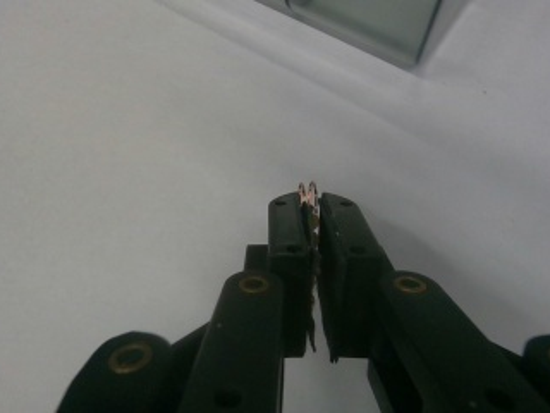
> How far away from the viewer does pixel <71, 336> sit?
~5.6 in
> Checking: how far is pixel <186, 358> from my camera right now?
~2.4 in
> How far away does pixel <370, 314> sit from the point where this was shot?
~2.9 in
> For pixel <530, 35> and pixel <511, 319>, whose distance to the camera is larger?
pixel <530, 35>
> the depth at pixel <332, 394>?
~5.0 in
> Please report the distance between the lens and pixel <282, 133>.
~6.2 in
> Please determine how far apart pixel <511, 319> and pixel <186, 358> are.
~4.6 in
